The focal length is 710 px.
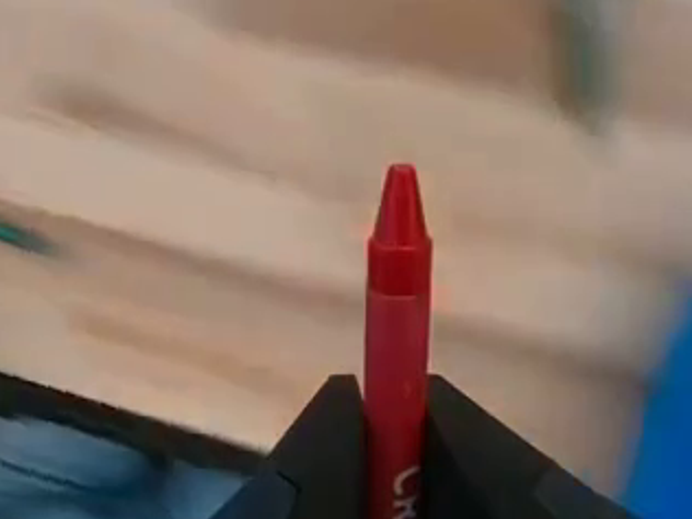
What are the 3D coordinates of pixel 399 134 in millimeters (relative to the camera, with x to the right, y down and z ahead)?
(19, -45, 262)

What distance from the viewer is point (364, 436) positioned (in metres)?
0.09

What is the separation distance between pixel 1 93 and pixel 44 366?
0.13 metres

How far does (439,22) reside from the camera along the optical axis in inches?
9.59

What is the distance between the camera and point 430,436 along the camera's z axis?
3.33 inches

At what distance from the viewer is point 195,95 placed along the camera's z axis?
0.27m

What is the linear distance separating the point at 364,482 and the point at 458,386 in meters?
0.22

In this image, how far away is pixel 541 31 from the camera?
0.24 meters

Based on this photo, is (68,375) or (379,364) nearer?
(379,364)

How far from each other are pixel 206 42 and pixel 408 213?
20.0 centimetres

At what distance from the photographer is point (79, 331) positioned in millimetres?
328

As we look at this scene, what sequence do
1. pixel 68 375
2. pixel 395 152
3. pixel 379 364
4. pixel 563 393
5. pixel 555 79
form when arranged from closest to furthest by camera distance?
1. pixel 379 364
2. pixel 555 79
3. pixel 395 152
4. pixel 563 393
5. pixel 68 375

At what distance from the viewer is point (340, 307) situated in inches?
11.63

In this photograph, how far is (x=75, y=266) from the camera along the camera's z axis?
1.028ft

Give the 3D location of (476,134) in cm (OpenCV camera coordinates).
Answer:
(4.6, -4.4, 25.7)

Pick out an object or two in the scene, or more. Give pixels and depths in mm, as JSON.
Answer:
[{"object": "red crayon", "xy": [393, 307], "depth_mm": 84}]

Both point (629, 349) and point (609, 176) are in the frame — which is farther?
point (629, 349)

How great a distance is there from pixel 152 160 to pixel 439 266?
0.400 ft
